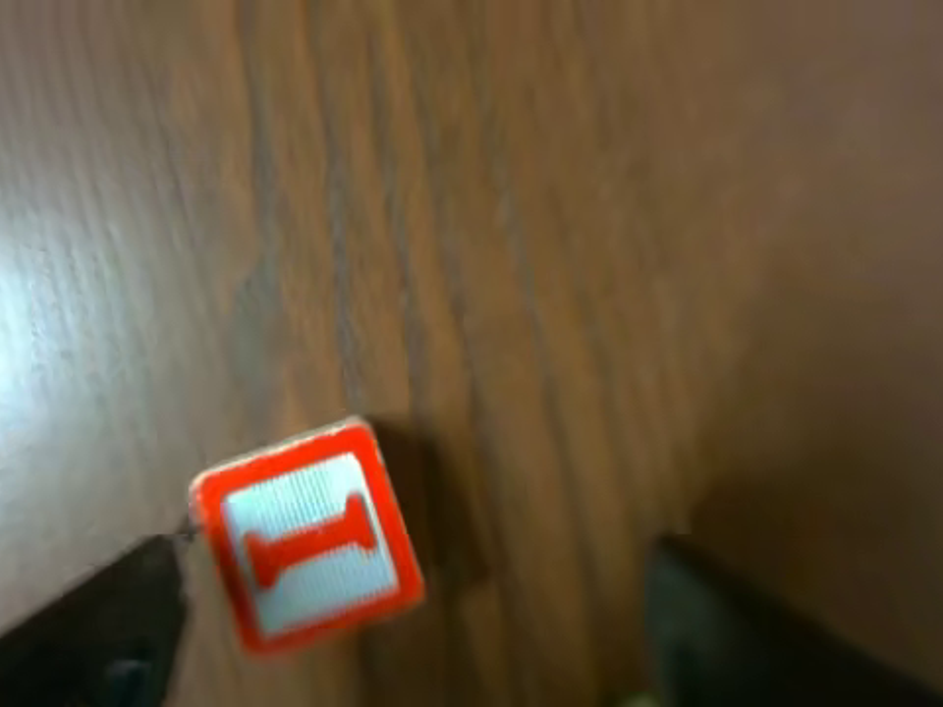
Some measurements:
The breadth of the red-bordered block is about 2.8 cm.
